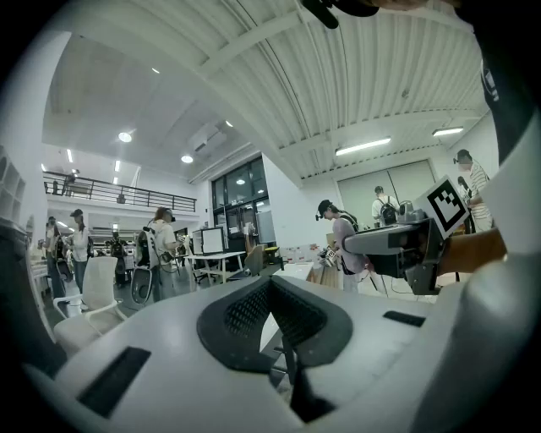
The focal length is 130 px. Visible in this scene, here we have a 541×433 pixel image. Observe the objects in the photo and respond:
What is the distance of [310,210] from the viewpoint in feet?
12.86

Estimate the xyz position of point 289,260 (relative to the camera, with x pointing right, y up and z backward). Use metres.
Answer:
(0.589, -1.310, -3.432)

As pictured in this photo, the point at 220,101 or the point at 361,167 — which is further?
the point at 361,167

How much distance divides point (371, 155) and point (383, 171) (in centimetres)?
72.4

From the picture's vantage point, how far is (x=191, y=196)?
6.27m

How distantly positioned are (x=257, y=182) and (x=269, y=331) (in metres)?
5.17

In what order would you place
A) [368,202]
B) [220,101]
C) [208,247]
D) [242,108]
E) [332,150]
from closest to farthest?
[220,101] → [242,108] → [208,247] → [332,150] → [368,202]

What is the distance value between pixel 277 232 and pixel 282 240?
12.23 inches

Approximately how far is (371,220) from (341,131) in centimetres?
272.3

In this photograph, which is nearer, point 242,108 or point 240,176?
point 242,108

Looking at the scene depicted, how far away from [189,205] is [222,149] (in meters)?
3.36

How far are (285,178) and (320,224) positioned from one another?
77.18 inches

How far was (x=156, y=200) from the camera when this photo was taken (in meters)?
4.60

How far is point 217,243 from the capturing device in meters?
2.01

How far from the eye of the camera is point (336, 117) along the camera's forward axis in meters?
1.60

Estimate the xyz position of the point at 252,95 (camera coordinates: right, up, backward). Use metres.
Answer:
(-0.197, 1.444, -1.214)

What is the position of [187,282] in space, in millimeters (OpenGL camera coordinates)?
(-2084, -1741, -2722)

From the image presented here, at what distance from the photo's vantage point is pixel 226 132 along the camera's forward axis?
14.986 feet

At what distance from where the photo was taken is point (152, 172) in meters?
4.52

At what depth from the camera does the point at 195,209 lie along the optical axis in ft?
20.94

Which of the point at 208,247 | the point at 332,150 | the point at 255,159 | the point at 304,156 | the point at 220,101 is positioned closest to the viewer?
the point at 220,101

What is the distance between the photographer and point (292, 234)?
13.377 ft
